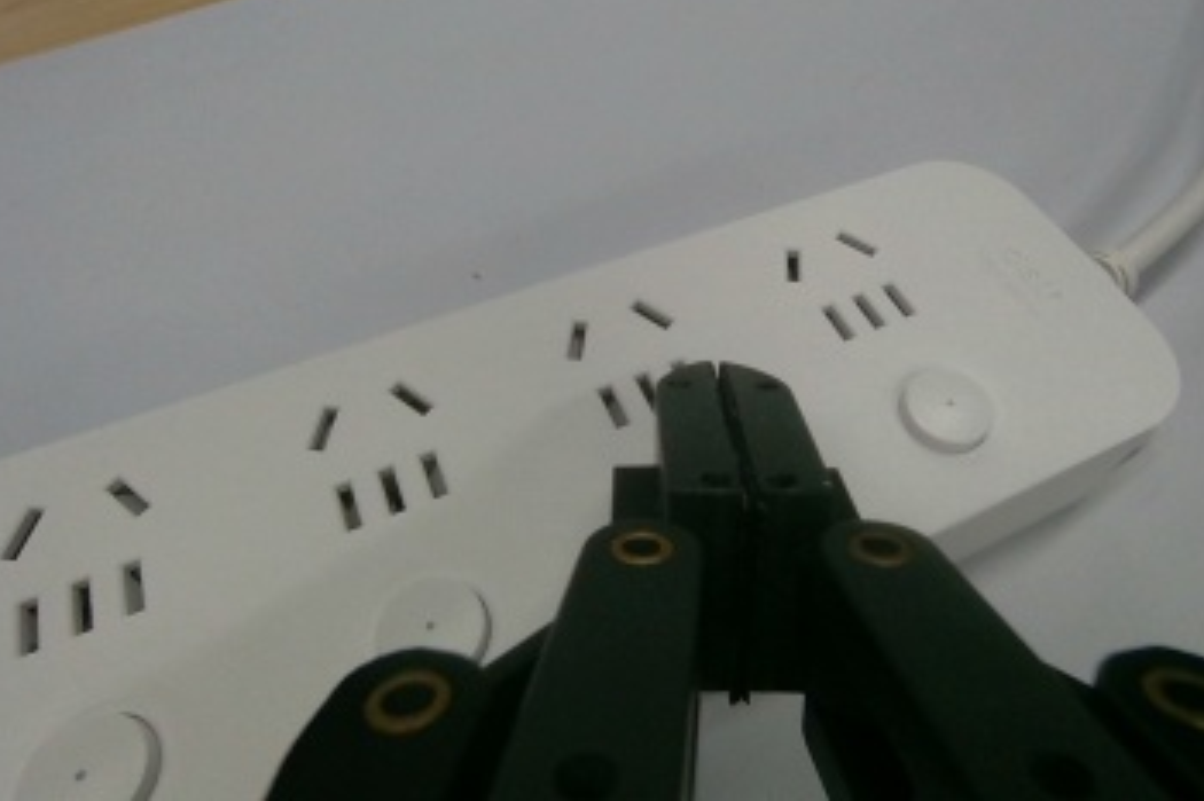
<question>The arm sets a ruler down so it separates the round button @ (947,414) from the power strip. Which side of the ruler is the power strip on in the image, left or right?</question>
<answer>left</answer>
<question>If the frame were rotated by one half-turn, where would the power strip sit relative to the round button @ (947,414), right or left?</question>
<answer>right</answer>
